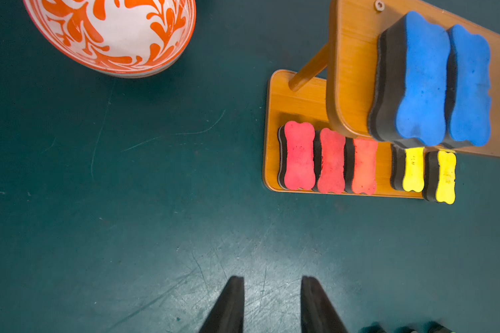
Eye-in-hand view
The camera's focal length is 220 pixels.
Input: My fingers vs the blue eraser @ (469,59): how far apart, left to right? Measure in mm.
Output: 122 millimetres to the right.
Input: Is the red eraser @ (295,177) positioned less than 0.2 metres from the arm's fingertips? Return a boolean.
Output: True
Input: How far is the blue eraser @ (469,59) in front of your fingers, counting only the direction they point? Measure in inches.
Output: Approximately 3.5 inches.
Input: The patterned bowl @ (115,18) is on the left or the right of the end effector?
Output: Left.
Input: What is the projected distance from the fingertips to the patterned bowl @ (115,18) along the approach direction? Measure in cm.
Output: Approximately 17.8 centimetres.
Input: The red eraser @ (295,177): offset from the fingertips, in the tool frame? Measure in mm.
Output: 24 millimetres to the right, 33 millimetres down, 147 millimetres forward.
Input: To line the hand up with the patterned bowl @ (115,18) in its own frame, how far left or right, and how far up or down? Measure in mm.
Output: 145 millimetres to the left, 107 millimetres up.
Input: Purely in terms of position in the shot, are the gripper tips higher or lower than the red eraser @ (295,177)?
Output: Lower.
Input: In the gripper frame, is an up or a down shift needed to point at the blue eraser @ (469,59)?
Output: Up.
